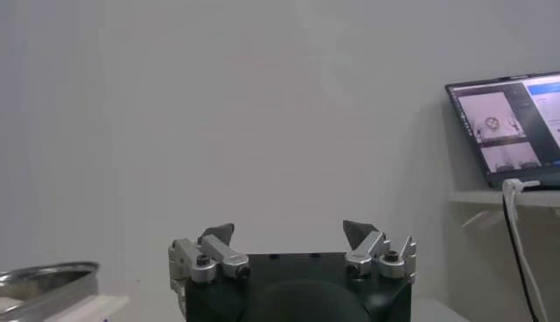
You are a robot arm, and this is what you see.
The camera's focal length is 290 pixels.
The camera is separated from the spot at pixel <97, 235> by 63.0 cm.
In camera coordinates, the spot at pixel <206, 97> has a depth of 66.0 cm.
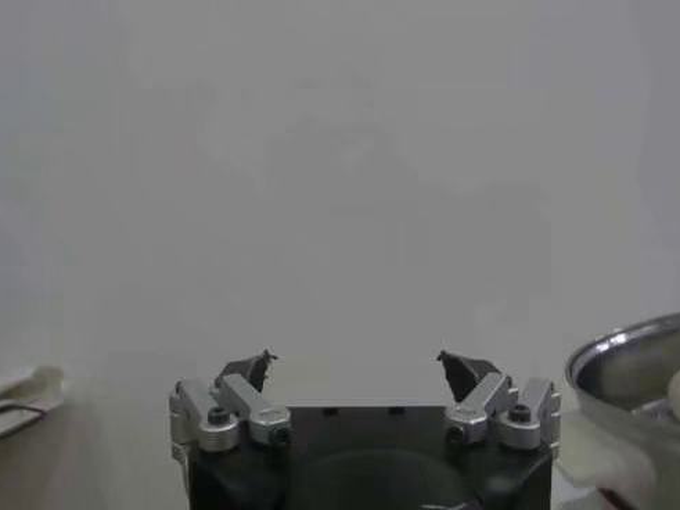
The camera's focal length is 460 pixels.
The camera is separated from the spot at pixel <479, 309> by 63.5 cm.
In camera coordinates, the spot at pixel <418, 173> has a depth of 63.2 cm.
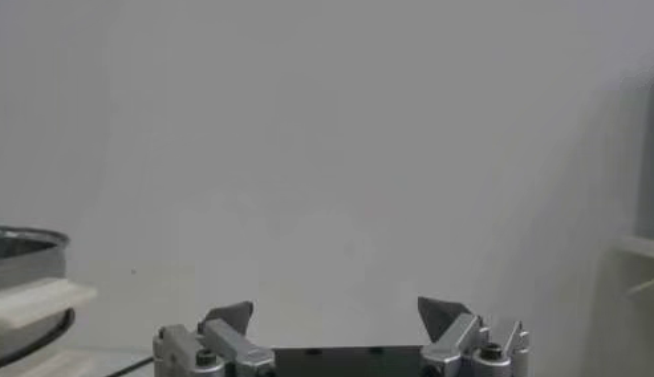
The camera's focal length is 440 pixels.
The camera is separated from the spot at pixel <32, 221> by 68.5 cm.
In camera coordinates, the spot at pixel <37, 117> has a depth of 68.0 cm.
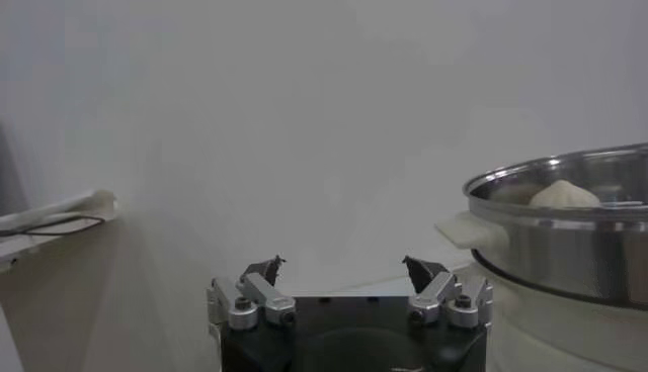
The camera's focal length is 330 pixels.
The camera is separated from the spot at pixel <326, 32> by 62.6 cm.
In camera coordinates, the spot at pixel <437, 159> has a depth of 66.2 cm.
